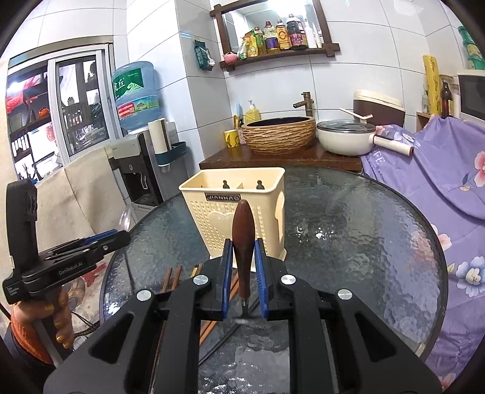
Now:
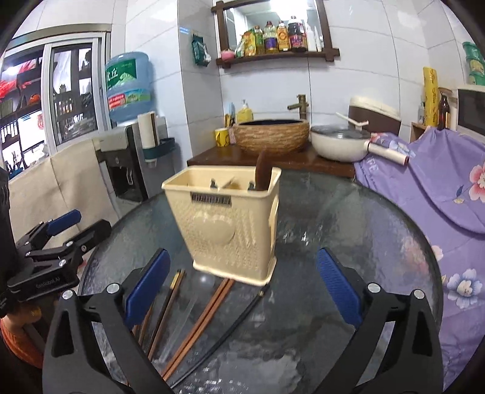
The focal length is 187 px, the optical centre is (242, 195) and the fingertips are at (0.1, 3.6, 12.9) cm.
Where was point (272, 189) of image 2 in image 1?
[277, 185]
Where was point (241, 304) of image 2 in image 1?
[252, 294]
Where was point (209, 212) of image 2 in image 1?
[222, 210]
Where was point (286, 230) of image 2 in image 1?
[296, 224]
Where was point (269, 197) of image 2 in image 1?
[273, 192]
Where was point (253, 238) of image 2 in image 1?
[262, 231]
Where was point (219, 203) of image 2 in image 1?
[231, 201]
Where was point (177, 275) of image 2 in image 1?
[195, 270]
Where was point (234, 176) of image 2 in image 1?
[244, 176]
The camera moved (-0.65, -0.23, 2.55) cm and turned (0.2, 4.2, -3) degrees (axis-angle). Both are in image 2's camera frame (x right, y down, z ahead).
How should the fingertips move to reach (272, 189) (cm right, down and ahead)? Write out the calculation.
Match in image 1: (277, 185)
Lens distortion: small
Corrected for the turn = (277, 185) rotated by (-0.2, -4.2, 3) degrees = (263, 187)
Parallax in x = 263 − 272 = -9 px, too small to triangulate
Depth by eye ≈ 19.0 cm
Right of the camera = (x − centre x) × depth / focal length = (272 − 242) × 19.0 / 187 = 3.0 cm
Down from the camera = (y − centre y) × depth / focal length = (189 − 195) × 19.0 / 187 = -0.6 cm
Offset = (right, down, depth) − fingertips = (3.0, -0.6, 19.0) − (0.1, 3.6, 12.9) = (2.9, -4.2, 6.1) cm
Would the fingertips close on that exact spot? no
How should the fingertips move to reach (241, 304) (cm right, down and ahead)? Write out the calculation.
Match in image 1: (252, 294)
Lens distortion: too large to triangulate
Depth by eye ≈ 23.1 cm
Right of the camera ≈ -0.2 cm
Down from the camera ≈ 15.3 cm
Offset = (right, down, depth) − fingertips = (-0.2, 15.3, 23.1) − (0.1, 3.6, 12.9) = (-0.3, 11.7, 10.2) cm
Would the fingertips close on that exact spot? no
